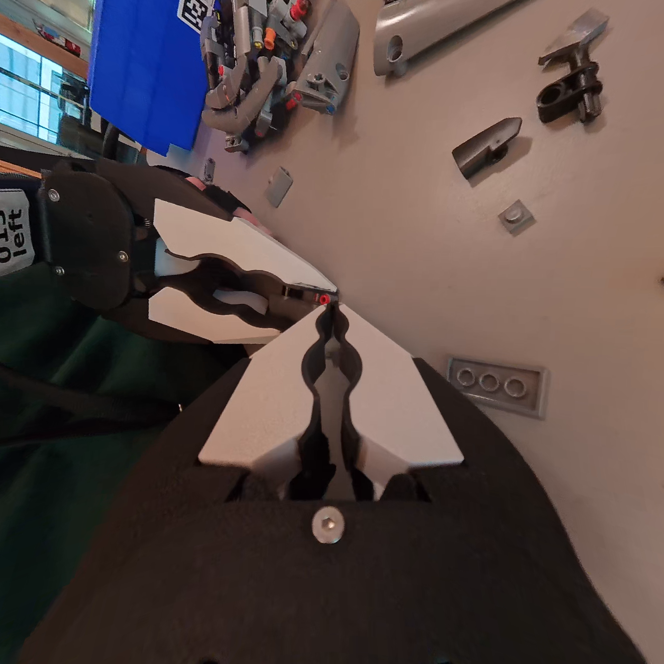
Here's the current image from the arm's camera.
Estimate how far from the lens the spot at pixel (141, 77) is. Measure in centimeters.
30.0
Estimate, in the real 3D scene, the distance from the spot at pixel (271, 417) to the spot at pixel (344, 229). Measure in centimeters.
12.3
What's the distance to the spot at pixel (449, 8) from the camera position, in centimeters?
11.5
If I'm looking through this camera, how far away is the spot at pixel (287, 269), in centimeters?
14.8
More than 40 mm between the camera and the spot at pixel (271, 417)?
yes
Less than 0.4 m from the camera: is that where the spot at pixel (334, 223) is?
yes
